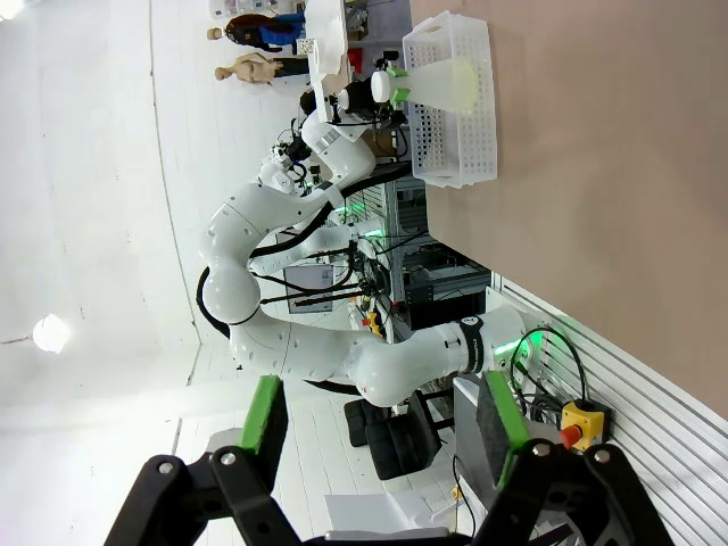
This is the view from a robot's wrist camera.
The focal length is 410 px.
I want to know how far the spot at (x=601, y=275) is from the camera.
roughly 0.448 meters
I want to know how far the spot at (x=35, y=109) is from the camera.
roughly 3.262 meters
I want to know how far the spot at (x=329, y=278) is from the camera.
roughly 2.648 meters
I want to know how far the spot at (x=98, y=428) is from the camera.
roughly 3.080 meters
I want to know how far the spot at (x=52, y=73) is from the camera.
roughly 3.236 meters
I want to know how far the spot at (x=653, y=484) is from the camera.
roughly 0.503 meters
